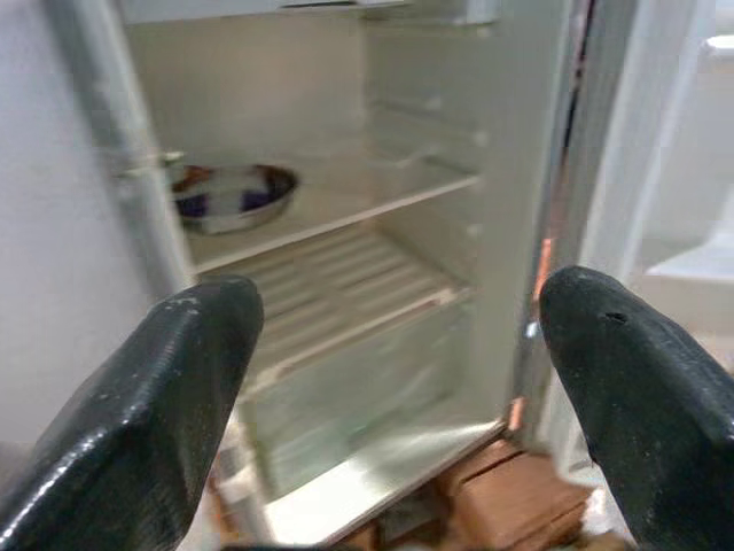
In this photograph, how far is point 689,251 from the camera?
1.640ft

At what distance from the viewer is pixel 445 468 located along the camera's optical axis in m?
0.739

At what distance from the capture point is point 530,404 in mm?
711

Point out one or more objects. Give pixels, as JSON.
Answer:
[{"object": "metal bowl", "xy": [233, 195]}]

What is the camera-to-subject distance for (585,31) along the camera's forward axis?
1.498ft

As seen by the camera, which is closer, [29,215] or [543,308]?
[543,308]

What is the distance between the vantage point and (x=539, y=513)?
720mm

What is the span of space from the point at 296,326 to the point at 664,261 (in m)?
0.437

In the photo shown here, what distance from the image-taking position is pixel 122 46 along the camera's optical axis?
0.909 ft

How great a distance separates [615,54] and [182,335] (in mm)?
504

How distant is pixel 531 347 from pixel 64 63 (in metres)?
0.620

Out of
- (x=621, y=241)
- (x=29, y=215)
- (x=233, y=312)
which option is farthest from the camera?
(x=621, y=241)

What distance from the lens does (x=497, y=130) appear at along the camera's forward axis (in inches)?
22.66

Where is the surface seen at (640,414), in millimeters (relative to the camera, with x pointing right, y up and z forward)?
(40, -21, 68)

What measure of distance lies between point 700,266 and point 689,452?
517 mm

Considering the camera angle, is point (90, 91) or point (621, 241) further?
point (621, 241)

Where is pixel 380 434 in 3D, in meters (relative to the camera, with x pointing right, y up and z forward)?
(0.013, -0.262, 0.759)

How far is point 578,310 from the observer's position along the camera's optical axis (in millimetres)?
86
